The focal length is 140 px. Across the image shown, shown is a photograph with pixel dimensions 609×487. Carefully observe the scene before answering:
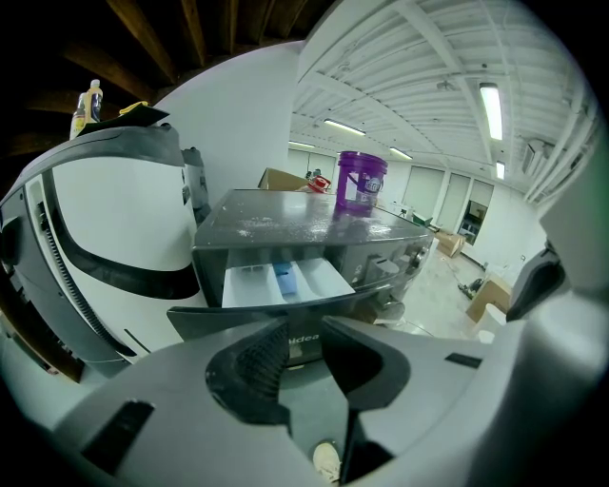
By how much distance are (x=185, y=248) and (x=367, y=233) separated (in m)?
0.52

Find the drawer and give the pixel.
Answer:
[280,282]

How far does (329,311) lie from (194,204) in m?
1.22

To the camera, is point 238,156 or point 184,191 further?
point 238,156

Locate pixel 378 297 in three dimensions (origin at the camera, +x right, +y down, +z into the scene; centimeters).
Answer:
(7.4, 5.2, 12.9)

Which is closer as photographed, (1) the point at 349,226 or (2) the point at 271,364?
(2) the point at 271,364

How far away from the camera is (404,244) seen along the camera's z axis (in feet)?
0.94

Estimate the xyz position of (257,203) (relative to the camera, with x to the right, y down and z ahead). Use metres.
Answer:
(-0.132, -0.120, 0.393)

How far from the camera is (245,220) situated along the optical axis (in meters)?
0.25

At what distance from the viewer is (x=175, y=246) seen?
1.097 feet

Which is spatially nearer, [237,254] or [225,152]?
[237,254]

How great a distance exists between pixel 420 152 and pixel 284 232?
607.5 cm

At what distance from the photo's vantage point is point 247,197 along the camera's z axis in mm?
460

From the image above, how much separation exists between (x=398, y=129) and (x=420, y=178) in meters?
3.03

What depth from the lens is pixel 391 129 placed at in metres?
2.89

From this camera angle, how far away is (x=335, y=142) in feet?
15.76

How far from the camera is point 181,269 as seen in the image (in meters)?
0.34

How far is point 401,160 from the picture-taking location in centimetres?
499.6
